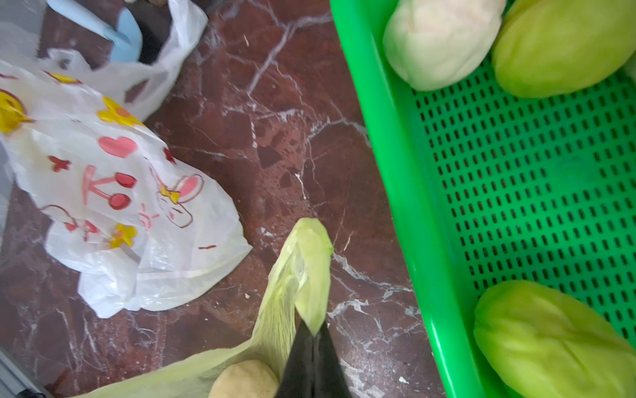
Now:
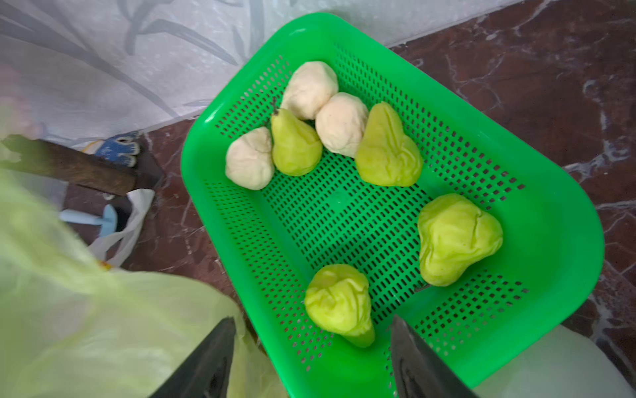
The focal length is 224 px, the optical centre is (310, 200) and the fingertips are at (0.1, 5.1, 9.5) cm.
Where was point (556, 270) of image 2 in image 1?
out of view
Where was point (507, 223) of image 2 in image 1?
out of view
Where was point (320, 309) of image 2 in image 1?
[544, 376]
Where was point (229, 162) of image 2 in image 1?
[423, 6]
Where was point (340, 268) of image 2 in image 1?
[573, 306]
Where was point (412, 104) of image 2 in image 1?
out of view
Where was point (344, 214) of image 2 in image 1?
[571, 202]
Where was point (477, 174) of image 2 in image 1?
out of view
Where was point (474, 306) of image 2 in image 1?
out of view
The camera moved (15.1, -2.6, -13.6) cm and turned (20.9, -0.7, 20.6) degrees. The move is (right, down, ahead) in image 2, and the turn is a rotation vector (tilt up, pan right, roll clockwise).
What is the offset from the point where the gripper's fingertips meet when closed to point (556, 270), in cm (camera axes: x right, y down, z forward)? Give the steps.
Match in image 1: out of view, so can't triangulate
Estimated depth ≈ 15.4 cm
Right of the camera ≈ 17.0 cm
Down from the camera ≈ 4.5 cm
Offset = (right, down, depth) − fingertips = (17.0, 4.5, 15.4) − (0.1, 5.1, 9.5) = (16.9, -0.6, 5.9) cm
Would the fingertips close on that exact spot? no
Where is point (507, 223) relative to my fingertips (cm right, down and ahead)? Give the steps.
Match in image 1: out of view, so can't triangulate
Estimated depth ≈ 20.4 cm
Right of the camera ≈ 18.1 cm
Down from the camera ≈ 2.0 cm
Offset = (right, down, depth) − fingertips = (18.1, 2.0, 20.4) − (0.1, 5.1, 9.5) = (18.0, -3.1, 10.9) cm
Would the fingertips close on that exact spot? no
